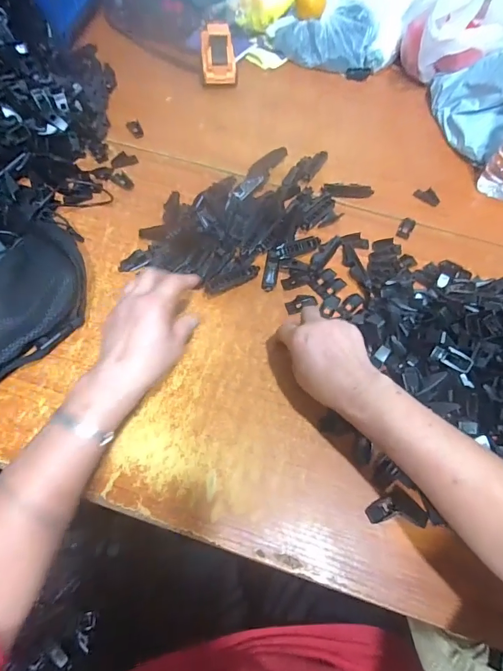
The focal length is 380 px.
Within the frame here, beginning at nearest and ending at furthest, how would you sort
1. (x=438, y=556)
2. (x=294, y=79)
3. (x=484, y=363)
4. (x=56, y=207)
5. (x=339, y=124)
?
(x=438, y=556)
(x=484, y=363)
(x=56, y=207)
(x=339, y=124)
(x=294, y=79)

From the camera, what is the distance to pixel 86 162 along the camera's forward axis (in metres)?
0.605

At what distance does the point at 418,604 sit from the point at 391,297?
0.333 m

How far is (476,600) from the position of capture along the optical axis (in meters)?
0.361

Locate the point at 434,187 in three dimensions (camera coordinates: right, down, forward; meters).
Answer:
(0.299, -0.241, 0.623)

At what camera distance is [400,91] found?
74.3 centimetres

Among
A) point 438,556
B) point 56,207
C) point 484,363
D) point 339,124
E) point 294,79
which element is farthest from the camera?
point 294,79

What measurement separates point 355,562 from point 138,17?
1.033m

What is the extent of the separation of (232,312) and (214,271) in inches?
2.31

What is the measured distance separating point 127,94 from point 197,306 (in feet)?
1.559

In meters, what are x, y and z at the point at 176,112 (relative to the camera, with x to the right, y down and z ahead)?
(-0.135, -0.399, 0.684)

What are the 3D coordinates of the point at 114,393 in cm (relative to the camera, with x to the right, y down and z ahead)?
(-11.6, 4.9, 32.5)

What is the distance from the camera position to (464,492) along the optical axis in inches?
11.73

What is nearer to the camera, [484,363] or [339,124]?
[484,363]

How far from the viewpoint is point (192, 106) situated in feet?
2.276

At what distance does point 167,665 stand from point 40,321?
395mm

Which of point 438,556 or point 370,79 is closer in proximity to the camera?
point 438,556

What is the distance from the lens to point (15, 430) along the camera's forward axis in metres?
0.408

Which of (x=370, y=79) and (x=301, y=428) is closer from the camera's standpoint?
(x=301, y=428)

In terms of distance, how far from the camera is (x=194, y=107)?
693mm

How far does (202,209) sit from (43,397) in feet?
1.041

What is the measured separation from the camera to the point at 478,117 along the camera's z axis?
64.1 cm

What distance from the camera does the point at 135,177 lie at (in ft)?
1.972
